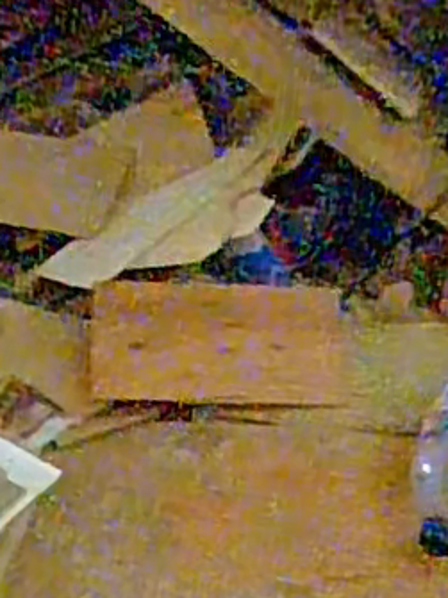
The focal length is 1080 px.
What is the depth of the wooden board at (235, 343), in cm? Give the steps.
Edge pixels: (89, 339), (348, 349)
True size ≈ 26.1 cm
Size in pixels = √((348 - 89)² + (349 - 339)²) = 259 px
Depth = focal length · true size / size in pixels = 1080 · 26.1 / 259 = 108.8 cm
